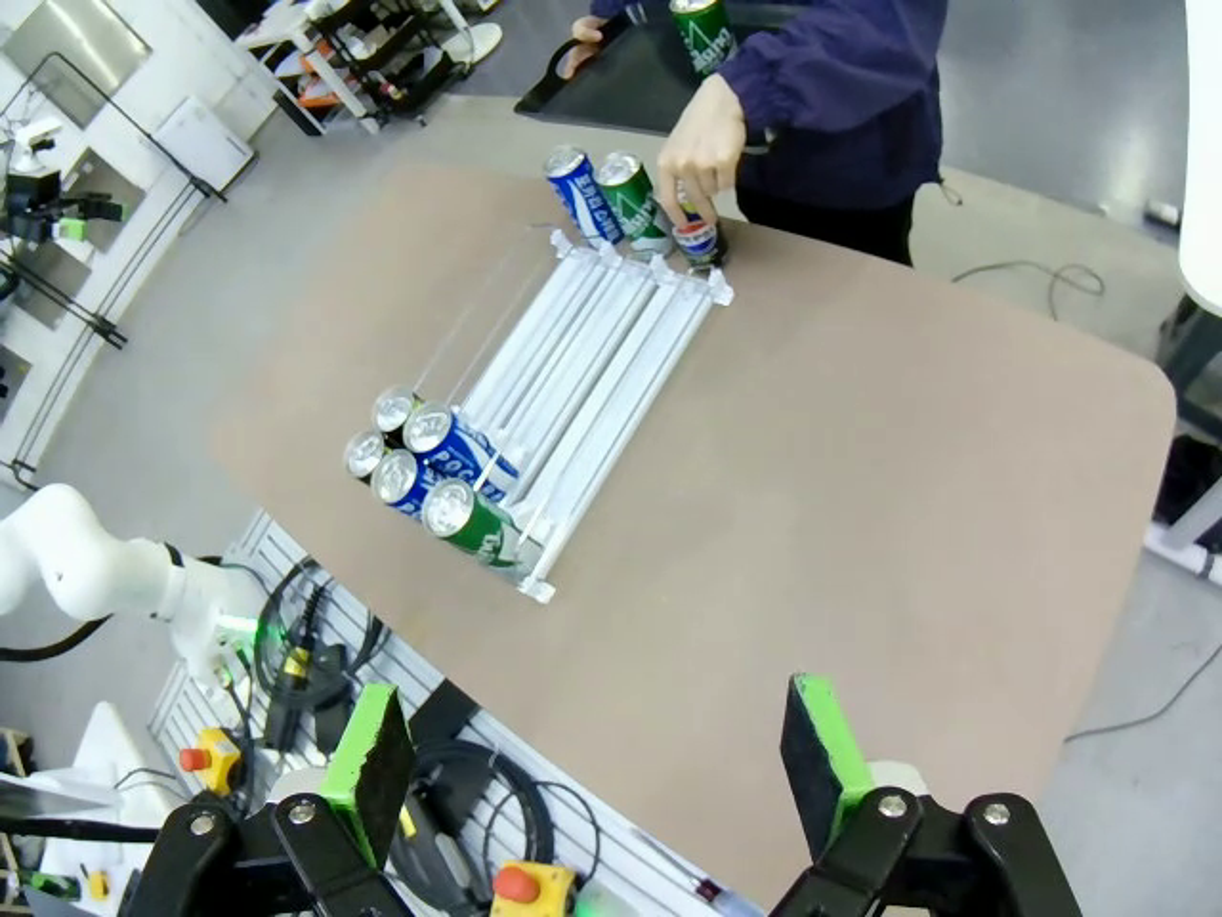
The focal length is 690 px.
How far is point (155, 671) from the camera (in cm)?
219.8
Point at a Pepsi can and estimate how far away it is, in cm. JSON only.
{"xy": [455, 449], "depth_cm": 62.1}
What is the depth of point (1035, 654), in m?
0.480
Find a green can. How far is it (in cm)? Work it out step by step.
Pixel: (455, 514)
Opposite edges: (462, 552), (497, 506)
Size in the image = sqrt((497 - 462)**2 + (552 - 506)**2) = 58 px
Real size ~ 4.9 cm
Depth = focal length * real size / size in the image = 690 * 4.9 / 58 = 58.3 cm
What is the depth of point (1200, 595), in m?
1.107
